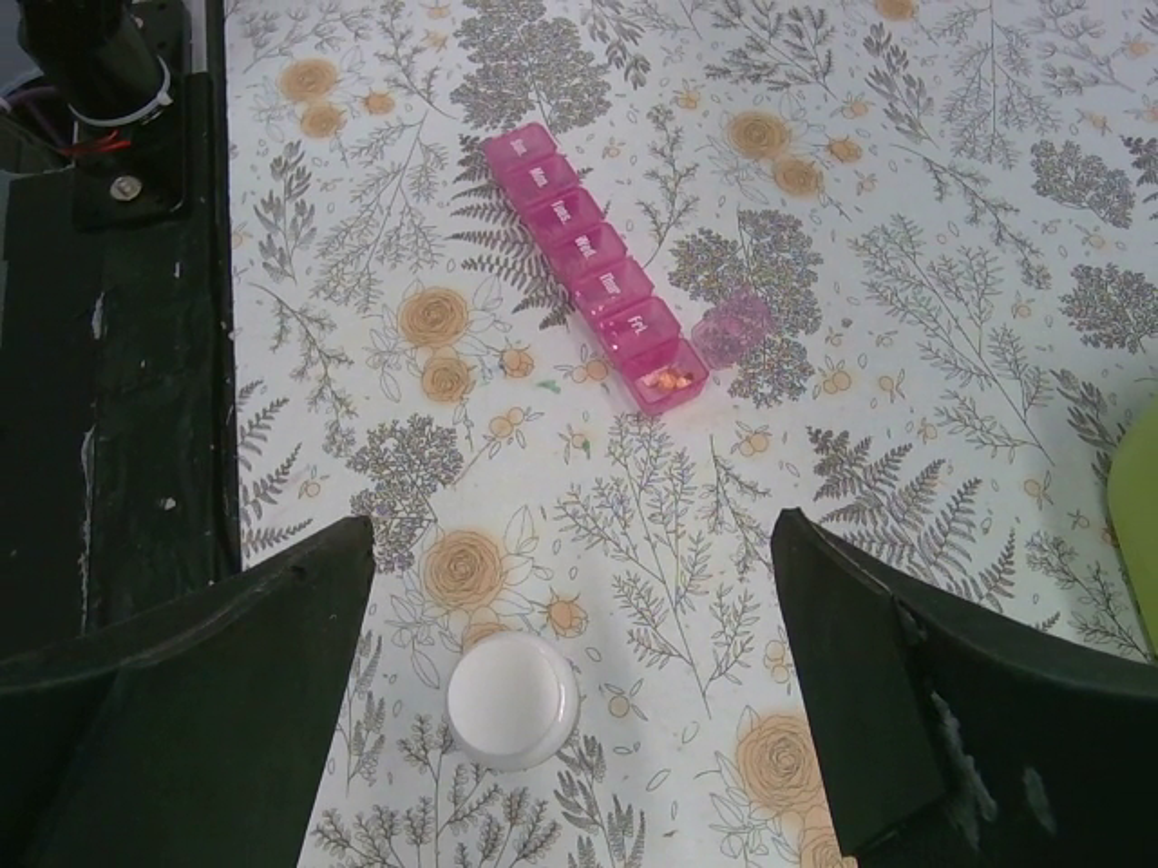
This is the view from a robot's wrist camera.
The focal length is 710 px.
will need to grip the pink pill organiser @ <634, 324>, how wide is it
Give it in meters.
It measures about 0.041 m.

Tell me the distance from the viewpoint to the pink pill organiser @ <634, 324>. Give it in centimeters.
37.2 cm from the camera.

